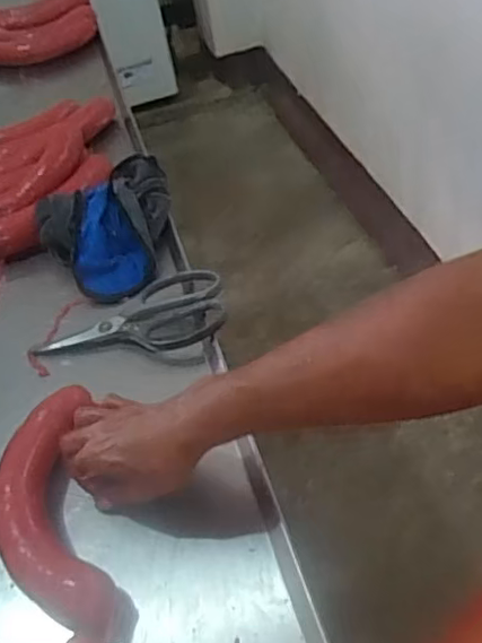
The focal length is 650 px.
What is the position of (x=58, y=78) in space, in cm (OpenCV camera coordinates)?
(-34.4, -45.3, 126.0)

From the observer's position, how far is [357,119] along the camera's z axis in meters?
1.73

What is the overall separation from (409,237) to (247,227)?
22.00 inches

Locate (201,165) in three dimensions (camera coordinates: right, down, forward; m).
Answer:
(-0.136, -0.527, 2.272)

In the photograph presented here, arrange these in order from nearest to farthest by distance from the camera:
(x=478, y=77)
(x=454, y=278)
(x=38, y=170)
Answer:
(x=454, y=278) → (x=38, y=170) → (x=478, y=77)

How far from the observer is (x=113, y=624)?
0.46m

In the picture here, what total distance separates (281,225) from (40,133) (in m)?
1.29

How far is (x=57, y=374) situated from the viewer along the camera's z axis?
666 millimetres

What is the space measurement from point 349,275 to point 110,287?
1257 mm

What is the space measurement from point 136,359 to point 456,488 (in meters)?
0.98

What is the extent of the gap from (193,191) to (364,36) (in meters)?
0.90

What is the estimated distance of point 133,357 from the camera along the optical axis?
657mm

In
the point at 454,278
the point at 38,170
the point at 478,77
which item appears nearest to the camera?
the point at 454,278

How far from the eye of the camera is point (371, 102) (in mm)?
1525

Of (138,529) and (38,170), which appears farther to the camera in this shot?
(38,170)

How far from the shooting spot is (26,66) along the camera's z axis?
4.016 feet

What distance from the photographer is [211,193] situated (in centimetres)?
216.1

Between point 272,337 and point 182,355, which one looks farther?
point 272,337

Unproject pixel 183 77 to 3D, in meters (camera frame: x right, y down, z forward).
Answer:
(-0.233, -0.974, 2.708)

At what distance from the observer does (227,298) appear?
1.86 meters

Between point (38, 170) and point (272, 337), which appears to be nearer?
point (38, 170)

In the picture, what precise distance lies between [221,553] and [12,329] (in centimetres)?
39.1

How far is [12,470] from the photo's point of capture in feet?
1.74
